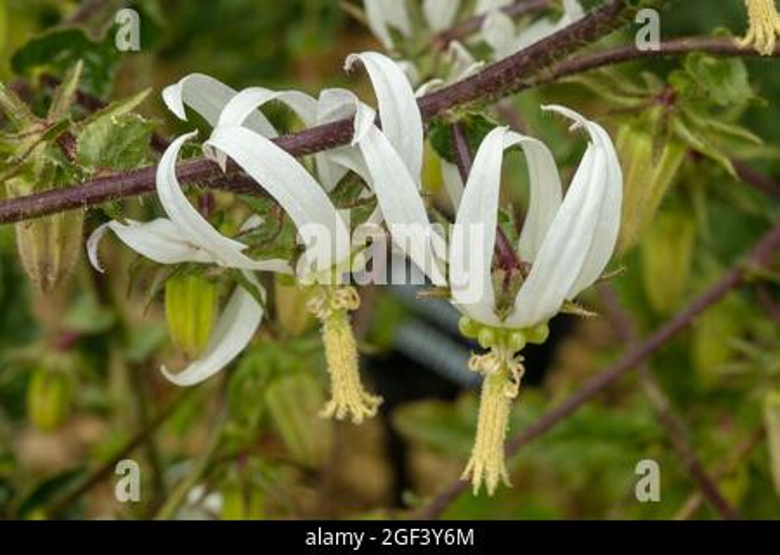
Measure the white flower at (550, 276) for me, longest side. Approx. 5.8 cm.
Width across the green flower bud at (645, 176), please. Approx. 0.9 cm.
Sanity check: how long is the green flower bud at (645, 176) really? Approx. 2.4 cm.
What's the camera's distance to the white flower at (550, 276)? Approx. 35.7 cm.
